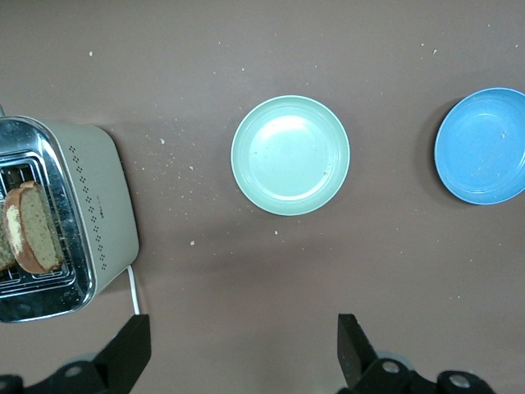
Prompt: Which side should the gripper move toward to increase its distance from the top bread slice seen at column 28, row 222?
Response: right

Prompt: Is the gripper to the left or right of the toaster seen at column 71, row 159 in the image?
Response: right

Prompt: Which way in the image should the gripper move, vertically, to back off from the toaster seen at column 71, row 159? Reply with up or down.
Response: down

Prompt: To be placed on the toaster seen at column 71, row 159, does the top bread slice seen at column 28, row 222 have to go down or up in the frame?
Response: up

